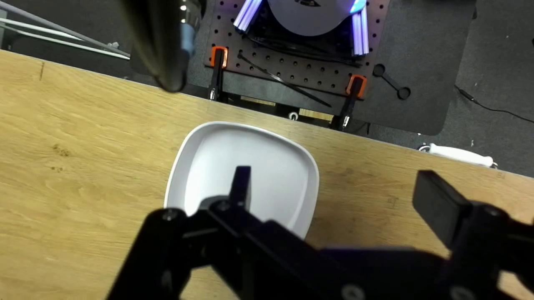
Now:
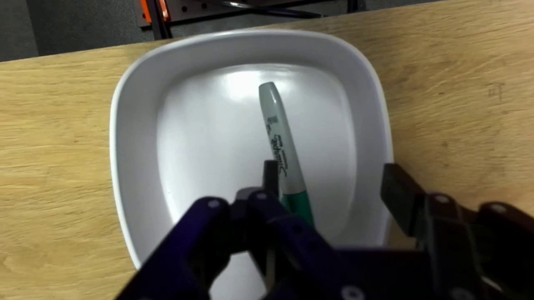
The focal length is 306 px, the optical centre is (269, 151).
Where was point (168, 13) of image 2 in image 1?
[226, 64]
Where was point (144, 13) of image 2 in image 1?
[211, 58]
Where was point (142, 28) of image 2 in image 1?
[205, 65]
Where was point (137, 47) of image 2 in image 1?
[204, 101]
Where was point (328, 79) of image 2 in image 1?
[301, 160]
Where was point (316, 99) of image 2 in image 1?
[291, 168]
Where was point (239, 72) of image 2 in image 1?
[255, 136]
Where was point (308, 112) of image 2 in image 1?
[284, 173]
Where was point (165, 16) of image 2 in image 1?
[223, 66]
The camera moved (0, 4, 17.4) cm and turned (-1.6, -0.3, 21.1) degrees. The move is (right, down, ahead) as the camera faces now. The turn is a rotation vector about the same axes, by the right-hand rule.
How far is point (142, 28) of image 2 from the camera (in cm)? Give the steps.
Same point in image 1: (205, 65)
Lens distortion: small
Without the rotation = (205, 65) rotated by (1.6, 0.3, -21.1) degrees = (178, 85)
Disparity in y = 85 - 28 = 57 px
Pixels from centre = 85 - 151 = -66 px
Depth = (focal length * move down - pixels from centre * move ahead) / disparity = (306 * 4 - (-66) * 17.4) / 57 = (1224 - (-1148.4)) / 57 = 2372.4 / 57 = 41.6 cm
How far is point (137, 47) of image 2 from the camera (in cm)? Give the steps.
Same point in image 1: (204, 101)
Lens distortion: small
Without the rotation = (204, 101) rotated by (1.6, 0.3, -21.1) degrees = (190, 119)
Disparity in y = 119 - 47 = 72 px
Pixels from centre = 119 - 151 = -32 px
Depth = (focal length * move down - pixels from centre * move ahead) / disparity = (306 * 4 - (-32) * 17.4) / 72 = (1224 - (-556.8)) / 72 = 1780.8 / 72 = 24.7 cm
